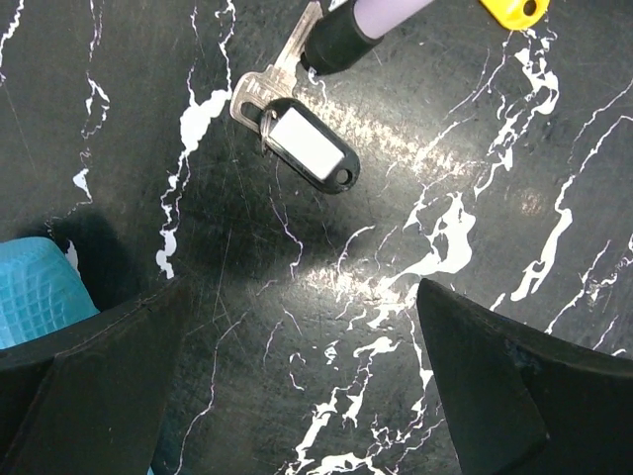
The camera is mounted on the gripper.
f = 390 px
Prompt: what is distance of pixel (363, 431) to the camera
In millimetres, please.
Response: 215 millimetres

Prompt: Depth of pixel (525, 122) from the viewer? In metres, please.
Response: 0.172 metres

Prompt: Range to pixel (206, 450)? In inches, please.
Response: 8.0 inches

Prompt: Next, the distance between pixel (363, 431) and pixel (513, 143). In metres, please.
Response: 0.168 metres

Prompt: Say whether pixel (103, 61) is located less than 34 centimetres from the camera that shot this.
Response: Yes

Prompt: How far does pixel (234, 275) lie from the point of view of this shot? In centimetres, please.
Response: 17.5 centimetres

